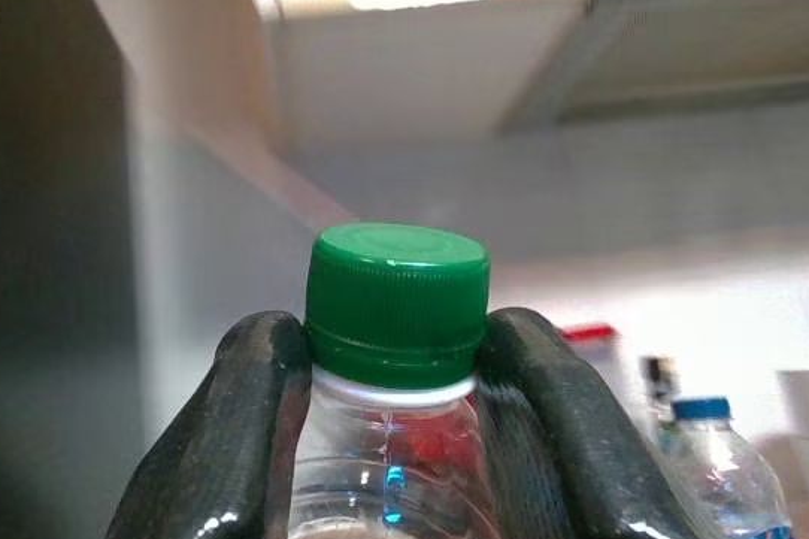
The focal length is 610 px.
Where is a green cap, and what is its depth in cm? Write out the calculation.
Pixel: (397, 293)
Endpoints: (308, 298), (483, 313)
Apparent size = √((483 − 308)² + (313 − 298)²) = 176 px
Physical size ≈ 2.6 cm
Distance from the camera = focal length × physical size / apparent size = 610 × 2.6 / 176 = 9.0 cm
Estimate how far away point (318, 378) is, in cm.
9.1
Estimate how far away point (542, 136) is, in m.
0.86
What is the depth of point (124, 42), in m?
0.84
